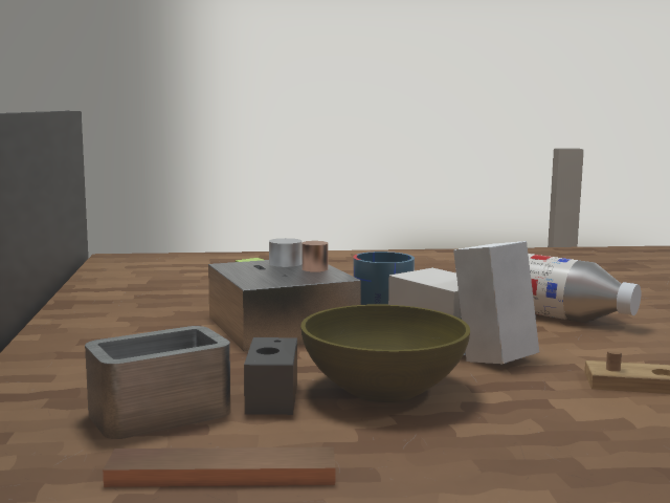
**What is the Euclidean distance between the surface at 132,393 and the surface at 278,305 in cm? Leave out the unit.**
21

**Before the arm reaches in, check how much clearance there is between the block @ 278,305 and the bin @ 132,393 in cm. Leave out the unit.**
10

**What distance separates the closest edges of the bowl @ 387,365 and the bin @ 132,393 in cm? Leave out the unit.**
6

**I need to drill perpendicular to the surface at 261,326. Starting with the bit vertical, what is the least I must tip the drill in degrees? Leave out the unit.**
90

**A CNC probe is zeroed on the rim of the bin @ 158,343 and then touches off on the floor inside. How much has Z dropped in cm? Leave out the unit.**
4

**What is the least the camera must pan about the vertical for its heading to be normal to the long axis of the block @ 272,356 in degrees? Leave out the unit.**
90

